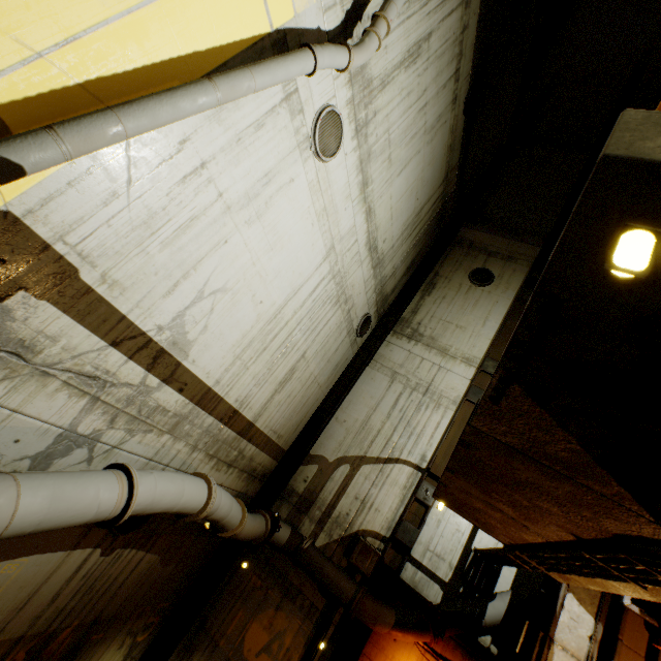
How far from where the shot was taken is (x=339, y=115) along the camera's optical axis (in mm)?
5441

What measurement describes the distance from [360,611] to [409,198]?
386 inches

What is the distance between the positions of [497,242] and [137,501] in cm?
1311

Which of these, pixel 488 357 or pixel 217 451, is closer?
pixel 217 451

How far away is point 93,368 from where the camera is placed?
3.89 m

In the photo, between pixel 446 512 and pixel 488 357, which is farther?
pixel 488 357

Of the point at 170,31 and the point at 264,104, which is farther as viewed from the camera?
the point at 264,104

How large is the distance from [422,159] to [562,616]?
382 inches

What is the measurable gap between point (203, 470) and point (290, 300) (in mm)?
3754

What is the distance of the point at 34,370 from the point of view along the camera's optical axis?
3.40 metres

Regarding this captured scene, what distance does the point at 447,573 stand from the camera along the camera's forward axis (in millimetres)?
7348

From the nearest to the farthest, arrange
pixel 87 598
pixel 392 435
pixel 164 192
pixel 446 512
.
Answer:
pixel 164 192 → pixel 87 598 → pixel 446 512 → pixel 392 435

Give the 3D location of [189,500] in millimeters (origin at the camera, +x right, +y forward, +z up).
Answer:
(-1883, 4414, -2269)

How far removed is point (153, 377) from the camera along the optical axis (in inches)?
182

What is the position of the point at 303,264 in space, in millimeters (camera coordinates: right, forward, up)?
(-531, 6418, 1274)

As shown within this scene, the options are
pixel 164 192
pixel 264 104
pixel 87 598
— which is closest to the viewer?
pixel 164 192

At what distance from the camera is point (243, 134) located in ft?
14.0

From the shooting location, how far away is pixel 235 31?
3674 mm

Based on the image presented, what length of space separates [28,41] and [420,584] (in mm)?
10136

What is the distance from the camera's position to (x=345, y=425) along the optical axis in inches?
378

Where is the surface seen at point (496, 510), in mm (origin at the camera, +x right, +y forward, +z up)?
(1915, 3818, -2082)

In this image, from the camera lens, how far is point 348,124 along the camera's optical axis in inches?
230

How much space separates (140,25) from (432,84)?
6.87 metres
